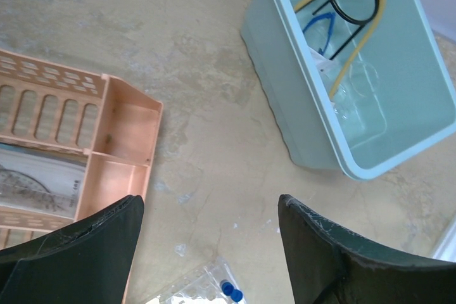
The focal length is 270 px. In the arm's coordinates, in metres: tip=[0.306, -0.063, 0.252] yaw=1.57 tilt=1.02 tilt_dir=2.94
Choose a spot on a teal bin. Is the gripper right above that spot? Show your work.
Teal bin: at (408, 117)
Where the gripper would land: (162, 198)
Error right in the image ≈ 0.358 m
Error up in the image ≈ 0.123 m
Image right, in the arm's axes = (cos(yaw), sin(yaw)) = (cos(1.57), sin(1.57)) = (0.001, 1.000)
Image up, in the arm's axes = (-sin(yaw), cos(yaw)) = (-1.000, 0.001)
Move = error right × image right + error up × image up = 0.358 × (0.001, 1.000) + 0.123 × (-1.000, 0.001) = (-0.123, 0.358) m
Target = tip + move = (0.306, -0.063) + (-0.123, 0.358) = (0.183, 0.295) m
Distance to move = √((-0.123)² + 0.358²) = 0.379 m
Lined up (within 0.02 m)? 0.379 ≥ 0.02, so no
